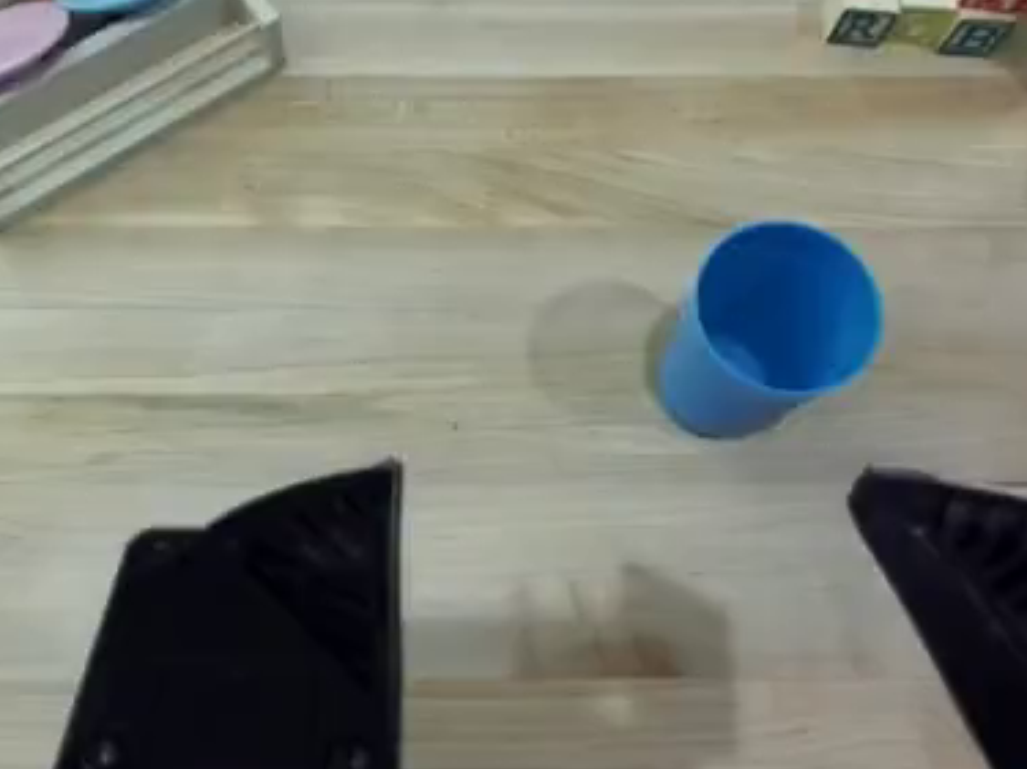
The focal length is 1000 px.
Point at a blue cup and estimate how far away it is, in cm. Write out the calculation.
Position in the image: (776, 329)
Edges: (653, 385), (864, 264)
Apparent size = √((864 - 653)² + (385 - 264)²) = 243 px
Physical size ≈ 11.3 cm
Distance from the camera = focal length × physical size / apparent size = 1000 × 11.3 / 243 = 46.5 cm
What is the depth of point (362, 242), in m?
0.524
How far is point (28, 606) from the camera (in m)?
0.495
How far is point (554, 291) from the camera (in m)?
0.514
